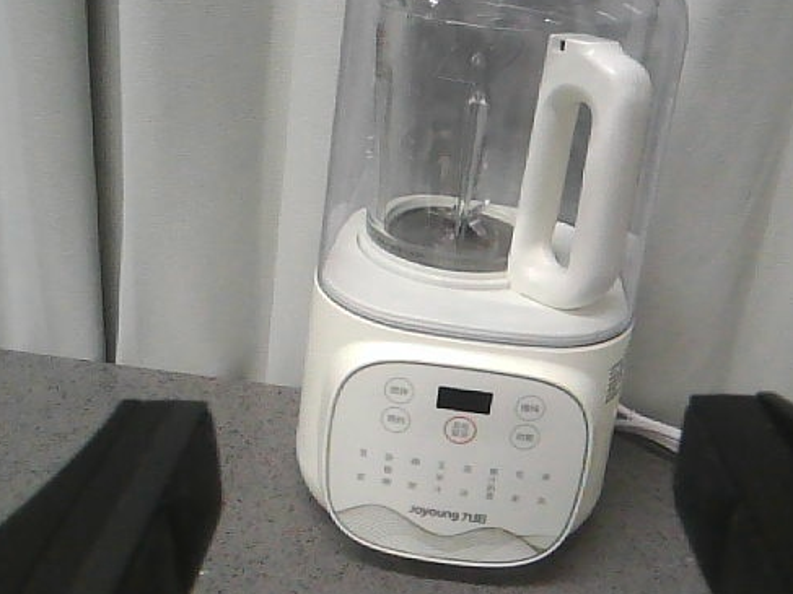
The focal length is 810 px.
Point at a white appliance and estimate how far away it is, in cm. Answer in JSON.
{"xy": [427, 420], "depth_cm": 44.9}
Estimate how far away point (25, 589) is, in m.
0.07
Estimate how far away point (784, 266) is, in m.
0.63
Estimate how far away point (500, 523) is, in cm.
47.0
